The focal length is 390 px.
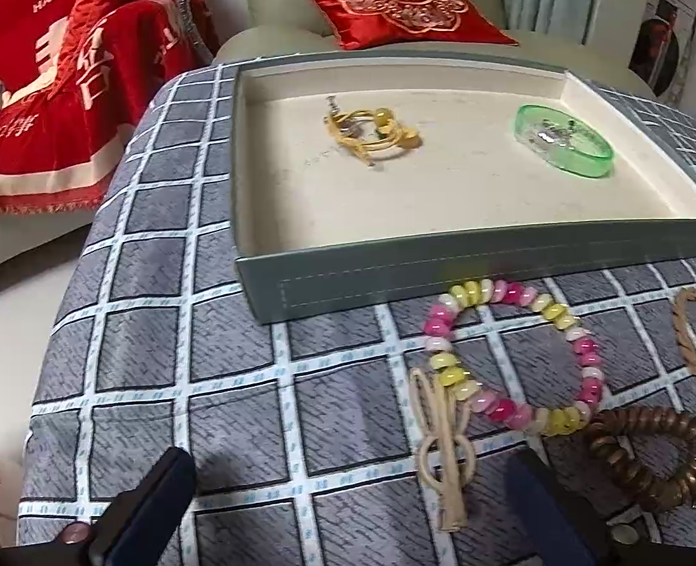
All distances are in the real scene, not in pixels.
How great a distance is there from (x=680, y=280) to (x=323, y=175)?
21.0cm

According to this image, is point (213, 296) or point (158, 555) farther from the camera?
point (213, 296)

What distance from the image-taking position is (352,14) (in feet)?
2.332

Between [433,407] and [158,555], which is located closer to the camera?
[158,555]

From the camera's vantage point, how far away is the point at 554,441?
0.112 metres

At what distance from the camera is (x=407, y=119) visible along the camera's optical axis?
0.244 metres

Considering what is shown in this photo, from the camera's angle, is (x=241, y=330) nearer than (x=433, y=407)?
No

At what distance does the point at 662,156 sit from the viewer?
210 millimetres

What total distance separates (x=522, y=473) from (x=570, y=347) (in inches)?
2.66

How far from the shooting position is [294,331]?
0.467 ft

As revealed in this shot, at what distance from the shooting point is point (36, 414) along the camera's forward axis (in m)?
0.114

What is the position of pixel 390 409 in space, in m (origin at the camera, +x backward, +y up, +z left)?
(-0.122, -0.041, -0.014)

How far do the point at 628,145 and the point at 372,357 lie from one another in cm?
28.1

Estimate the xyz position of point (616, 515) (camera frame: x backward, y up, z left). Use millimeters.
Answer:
(-92, -75, -93)

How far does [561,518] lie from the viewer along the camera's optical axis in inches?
2.57

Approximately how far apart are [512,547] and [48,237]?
109.3 centimetres

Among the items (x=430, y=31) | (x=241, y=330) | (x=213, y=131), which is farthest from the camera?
(x=430, y=31)

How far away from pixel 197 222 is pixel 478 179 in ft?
0.487

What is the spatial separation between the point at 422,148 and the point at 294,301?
5.32 inches

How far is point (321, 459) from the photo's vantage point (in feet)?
0.367

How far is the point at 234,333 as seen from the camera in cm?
14.3

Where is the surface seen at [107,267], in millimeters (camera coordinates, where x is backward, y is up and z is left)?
(-161, 11, 114)

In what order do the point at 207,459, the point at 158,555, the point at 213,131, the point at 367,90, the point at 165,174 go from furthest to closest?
the point at 367,90 → the point at 213,131 → the point at 165,174 → the point at 207,459 → the point at 158,555
